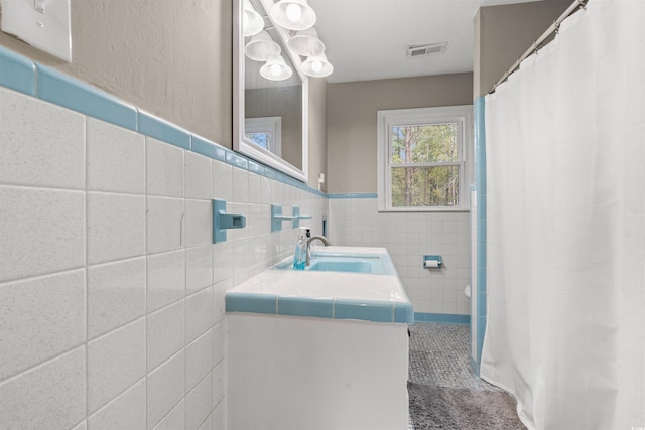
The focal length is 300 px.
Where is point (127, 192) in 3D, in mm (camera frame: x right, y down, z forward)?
(-354, -40, 543)

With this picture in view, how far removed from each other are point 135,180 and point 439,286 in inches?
113

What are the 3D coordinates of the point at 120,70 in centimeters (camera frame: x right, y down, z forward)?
(-37, -27, 55)

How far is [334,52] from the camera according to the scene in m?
2.55

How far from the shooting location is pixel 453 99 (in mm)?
2902

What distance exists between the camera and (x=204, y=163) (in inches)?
31.0

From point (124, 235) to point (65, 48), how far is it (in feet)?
0.98

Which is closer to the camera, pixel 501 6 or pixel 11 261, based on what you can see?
pixel 11 261

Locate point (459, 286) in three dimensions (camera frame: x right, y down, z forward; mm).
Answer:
(1306, 684, 2859)

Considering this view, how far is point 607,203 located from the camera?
1.02 meters

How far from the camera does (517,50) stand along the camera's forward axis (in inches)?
79.0

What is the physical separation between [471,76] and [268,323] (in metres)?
3.05

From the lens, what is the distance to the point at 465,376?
75.7 inches

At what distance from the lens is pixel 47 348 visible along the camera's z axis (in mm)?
407

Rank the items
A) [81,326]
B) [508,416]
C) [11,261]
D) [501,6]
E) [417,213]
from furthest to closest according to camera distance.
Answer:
1. [417,213]
2. [501,6]
3. [508,416]
4. [81,326]
5. [11,261]

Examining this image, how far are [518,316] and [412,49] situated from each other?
2.16m

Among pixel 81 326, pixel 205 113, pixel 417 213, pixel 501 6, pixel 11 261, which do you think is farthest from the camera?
pixel 417 213

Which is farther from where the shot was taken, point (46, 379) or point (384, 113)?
point (384, 113)

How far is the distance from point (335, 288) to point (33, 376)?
684mm

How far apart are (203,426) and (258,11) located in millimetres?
1452

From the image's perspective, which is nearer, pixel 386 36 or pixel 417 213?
pixel 386 36

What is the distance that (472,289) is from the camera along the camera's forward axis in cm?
210

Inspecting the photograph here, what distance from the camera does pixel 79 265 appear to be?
454mm
